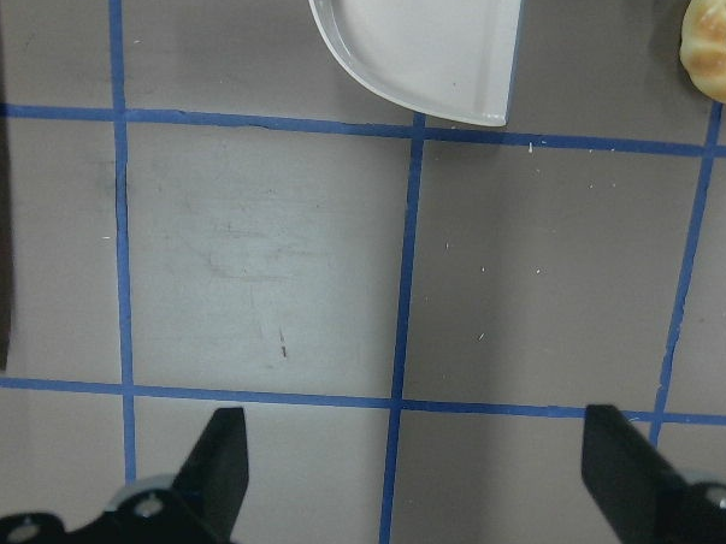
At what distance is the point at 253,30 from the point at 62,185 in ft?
0.659

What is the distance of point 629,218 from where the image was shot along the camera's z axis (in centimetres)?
46.7

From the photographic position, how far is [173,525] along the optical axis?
91mm

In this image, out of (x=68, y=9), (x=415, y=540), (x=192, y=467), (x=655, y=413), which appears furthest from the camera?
(x=415, y=540)

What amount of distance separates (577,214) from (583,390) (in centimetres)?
16.0

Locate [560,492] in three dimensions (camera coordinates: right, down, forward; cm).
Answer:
(18.7, 20.9, 52.7)

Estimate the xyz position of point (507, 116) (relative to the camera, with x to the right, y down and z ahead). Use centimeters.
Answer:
(11.6, -12.5, 44.9)

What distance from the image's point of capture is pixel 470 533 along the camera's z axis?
0.538 m

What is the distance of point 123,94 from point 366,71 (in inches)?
7.58

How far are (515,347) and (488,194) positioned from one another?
13.8cm

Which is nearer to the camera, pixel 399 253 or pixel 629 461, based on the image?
pixel 629 461

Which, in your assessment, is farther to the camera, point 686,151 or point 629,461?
point 686,151

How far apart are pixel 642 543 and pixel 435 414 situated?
0.415 metres

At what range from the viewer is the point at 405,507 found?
53.2 centimetres

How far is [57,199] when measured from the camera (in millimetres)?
467

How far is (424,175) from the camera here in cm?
46.0

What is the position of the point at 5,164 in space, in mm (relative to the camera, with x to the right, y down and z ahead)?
(-290, -87, 461)

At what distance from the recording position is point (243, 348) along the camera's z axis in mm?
496

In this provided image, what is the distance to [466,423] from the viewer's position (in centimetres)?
51.1

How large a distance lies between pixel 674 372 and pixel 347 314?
0.298 m

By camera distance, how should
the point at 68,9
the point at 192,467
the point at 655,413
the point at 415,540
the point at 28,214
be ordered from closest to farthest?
the point at 192,467 → the point at 68,9 → the point at 28,214 → the point at 655,413 → the point at 415,540

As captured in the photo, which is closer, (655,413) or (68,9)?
(68,9)

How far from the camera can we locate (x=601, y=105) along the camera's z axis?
0.446 m
